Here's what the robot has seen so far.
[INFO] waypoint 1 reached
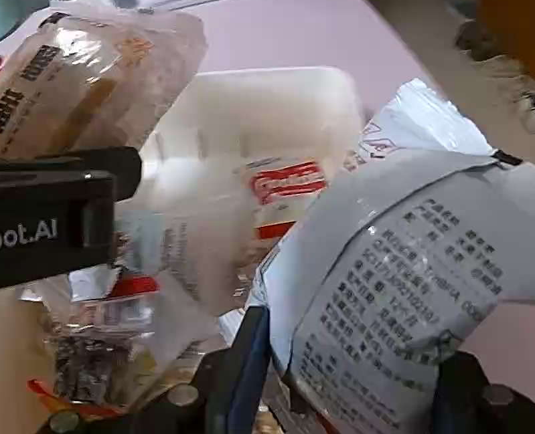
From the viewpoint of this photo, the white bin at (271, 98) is three hundred eighteen millimetres away.
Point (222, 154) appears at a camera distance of three hundred fifty-nine millimetres.
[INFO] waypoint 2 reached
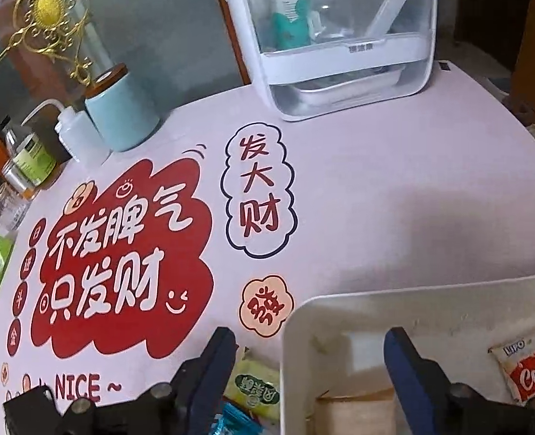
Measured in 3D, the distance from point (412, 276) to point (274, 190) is one hundred seventy-seven millimetres.
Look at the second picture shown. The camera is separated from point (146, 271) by three hundred thirteen millimetres.
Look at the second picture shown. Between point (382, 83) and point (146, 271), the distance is three hundred ninety-one millimetres.
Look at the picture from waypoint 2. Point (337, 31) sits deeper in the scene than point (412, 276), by seventy-four millimetres.
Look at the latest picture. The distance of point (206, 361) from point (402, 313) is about one hundred thirty-three millimetres.
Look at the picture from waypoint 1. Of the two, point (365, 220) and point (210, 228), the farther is point (210, 228).
